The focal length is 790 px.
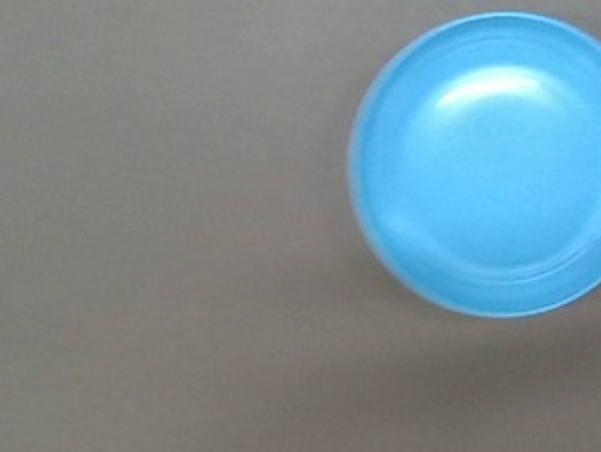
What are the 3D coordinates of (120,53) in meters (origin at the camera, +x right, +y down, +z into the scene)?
(-0.118, -0.115, 0.563)

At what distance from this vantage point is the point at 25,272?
60.9cm

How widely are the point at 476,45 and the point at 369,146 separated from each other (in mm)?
95

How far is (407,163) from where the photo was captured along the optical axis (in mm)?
525

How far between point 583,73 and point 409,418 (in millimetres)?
271

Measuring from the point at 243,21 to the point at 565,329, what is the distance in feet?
0.992

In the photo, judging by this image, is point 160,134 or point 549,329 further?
point 160,134

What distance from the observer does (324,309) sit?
563 millimetres

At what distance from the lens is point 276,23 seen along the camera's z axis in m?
0.535

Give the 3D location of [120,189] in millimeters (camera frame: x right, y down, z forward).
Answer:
(-123, -25, 581)

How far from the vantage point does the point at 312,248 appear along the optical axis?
1.830 feet

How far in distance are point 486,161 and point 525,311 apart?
0.341 feet

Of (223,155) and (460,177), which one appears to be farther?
(223,155)

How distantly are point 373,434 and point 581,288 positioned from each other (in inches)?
7.45

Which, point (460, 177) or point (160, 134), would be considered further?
point (160, 134)

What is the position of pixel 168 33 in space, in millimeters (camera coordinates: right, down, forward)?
(-85, -128, 552)

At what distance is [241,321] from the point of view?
0.579 meters

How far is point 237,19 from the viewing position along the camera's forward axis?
0.540 metres

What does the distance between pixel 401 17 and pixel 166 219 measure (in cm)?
21.5

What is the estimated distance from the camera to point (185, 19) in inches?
21.58

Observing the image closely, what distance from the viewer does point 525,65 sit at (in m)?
0.494
